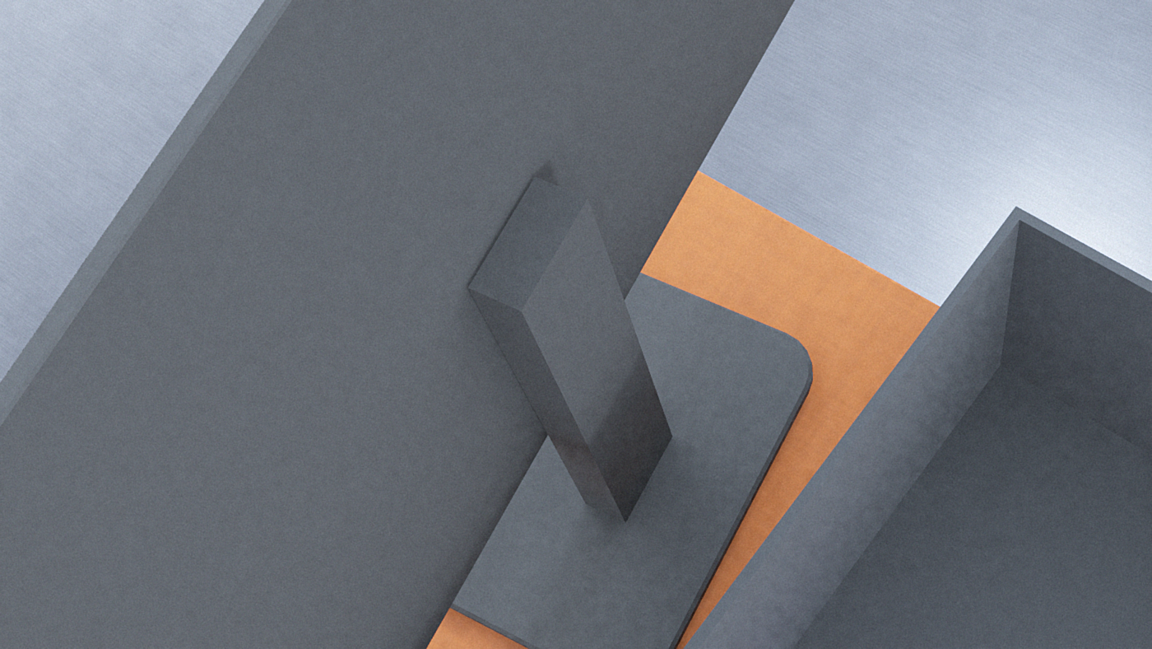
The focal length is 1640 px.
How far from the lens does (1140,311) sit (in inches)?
28.97

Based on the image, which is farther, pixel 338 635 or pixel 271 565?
pixel 338 635

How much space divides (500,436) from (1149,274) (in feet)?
3.650

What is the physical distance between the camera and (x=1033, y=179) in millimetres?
1734

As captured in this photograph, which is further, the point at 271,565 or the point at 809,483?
the point at 809,483

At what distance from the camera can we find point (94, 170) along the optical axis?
196.2 centimetres

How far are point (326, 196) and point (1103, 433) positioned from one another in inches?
19.65

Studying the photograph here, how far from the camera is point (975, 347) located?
81.3cm

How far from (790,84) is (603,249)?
3.897 ft

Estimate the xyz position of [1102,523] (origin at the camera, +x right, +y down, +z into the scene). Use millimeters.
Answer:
(271, 102, 844)

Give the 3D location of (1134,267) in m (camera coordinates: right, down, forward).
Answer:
(0.571, -0.058, 1.672)

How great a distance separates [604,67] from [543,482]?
289 millimetres

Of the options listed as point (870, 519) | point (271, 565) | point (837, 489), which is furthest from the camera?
point (870, 519)

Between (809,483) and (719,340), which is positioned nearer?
(809,483)

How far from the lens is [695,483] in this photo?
2.905ft

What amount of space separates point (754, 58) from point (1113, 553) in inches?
12.41

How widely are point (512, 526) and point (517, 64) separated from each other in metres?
0.347

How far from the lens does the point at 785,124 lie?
71.50 inches

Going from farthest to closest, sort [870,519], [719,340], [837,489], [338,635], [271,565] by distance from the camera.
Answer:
[719,340]
[870,519]
[837,489]
[338,635]
[271,565]

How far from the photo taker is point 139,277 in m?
0.459

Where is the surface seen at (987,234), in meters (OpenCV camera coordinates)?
(0.432, -0.095, 1.717)

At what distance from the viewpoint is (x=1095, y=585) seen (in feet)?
2.728

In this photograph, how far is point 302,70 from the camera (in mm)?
491
